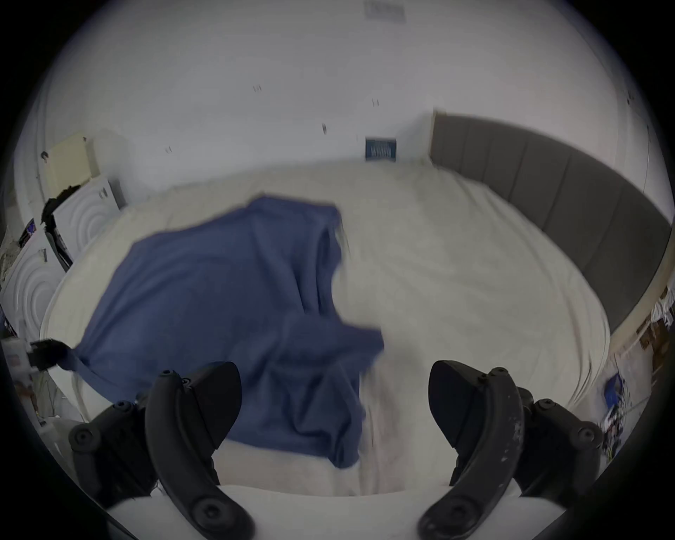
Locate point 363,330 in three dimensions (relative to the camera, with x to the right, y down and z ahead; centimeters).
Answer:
(3.2, 7.3, 23.6)

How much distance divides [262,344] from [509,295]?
1.275ft

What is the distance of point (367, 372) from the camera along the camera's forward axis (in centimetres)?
20.3

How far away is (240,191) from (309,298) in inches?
22.44

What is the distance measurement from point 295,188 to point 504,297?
0.617 m

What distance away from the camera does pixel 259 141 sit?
0.898 meters

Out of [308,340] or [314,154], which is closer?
[308,340]

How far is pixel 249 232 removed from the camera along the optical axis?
391 millimetres

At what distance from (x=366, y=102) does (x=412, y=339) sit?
1132 mm

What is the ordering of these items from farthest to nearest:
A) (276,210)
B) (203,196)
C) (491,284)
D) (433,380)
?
(203,196) → (276,210) → (491,284) → (433,380)

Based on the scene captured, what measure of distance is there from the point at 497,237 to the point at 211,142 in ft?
4.494

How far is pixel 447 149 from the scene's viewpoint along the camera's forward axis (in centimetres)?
73.1

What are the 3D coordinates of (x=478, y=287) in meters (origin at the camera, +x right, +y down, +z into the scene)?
(0.235, 0.028, 0.279)

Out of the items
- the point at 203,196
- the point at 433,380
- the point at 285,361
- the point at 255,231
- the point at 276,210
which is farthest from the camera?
the point at 203,196

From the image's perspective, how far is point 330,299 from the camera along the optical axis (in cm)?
28.1

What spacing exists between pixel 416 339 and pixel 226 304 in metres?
0.273

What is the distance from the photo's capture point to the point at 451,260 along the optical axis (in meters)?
0.329

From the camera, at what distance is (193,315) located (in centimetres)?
25.3

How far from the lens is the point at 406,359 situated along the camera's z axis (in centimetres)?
21.1

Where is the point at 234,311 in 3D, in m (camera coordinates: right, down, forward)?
(-0.150, 0.060, 0.262)

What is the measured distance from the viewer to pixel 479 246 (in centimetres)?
35.1

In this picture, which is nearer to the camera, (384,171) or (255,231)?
(255,231)
